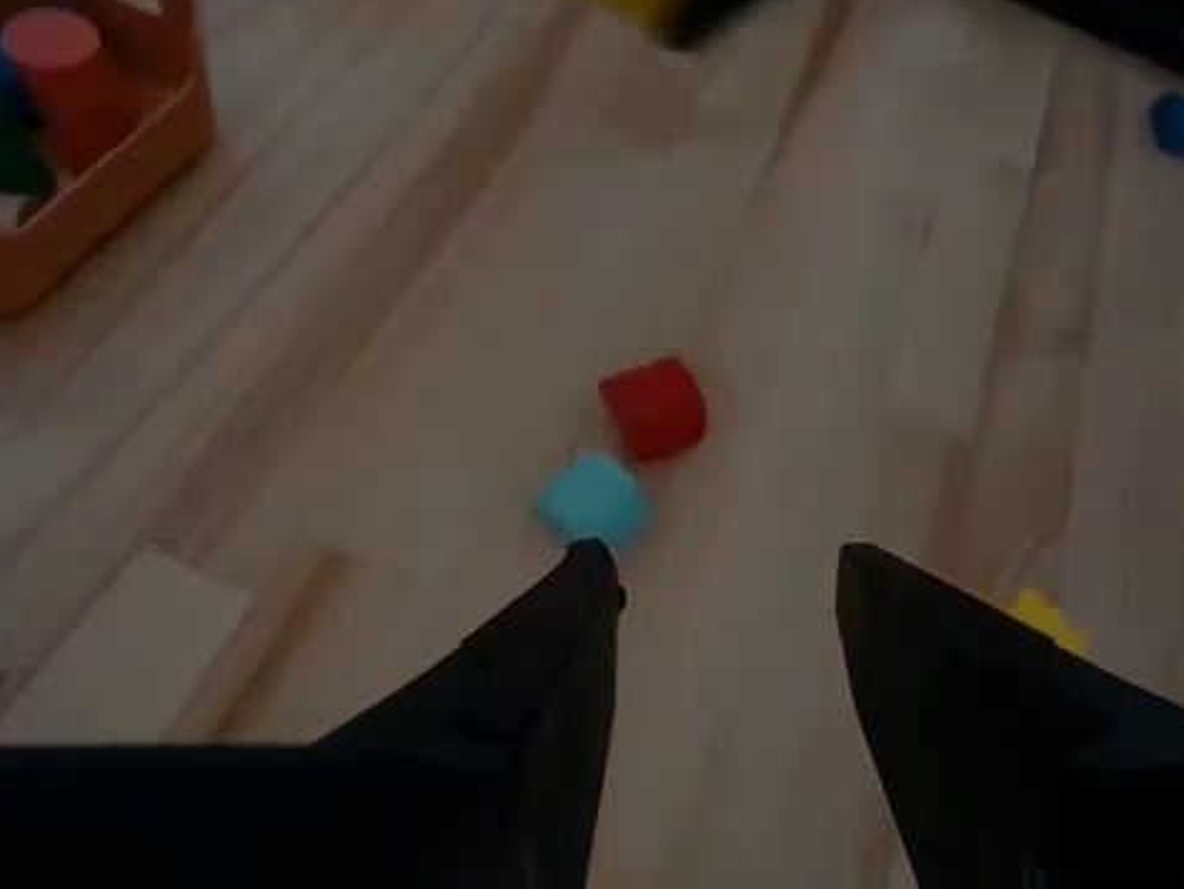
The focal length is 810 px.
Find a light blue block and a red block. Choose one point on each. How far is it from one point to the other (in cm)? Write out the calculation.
Light blue block: pixel (592, 499), depth: about 29.0 cm
Red block: pixel (657, 406), depth: about 31.2 cm
Difference across the image: about 4.1 cm
Depth difference = 31.2 - 29.0 = 2.2 cm
Distance = sqrt(difference across the image^2 + depth difference^2) = sqrt(4.1^2 + 2.2^2) = 4.7 cm
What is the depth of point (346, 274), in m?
0.333
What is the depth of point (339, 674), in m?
0.264
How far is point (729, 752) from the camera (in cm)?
27.8
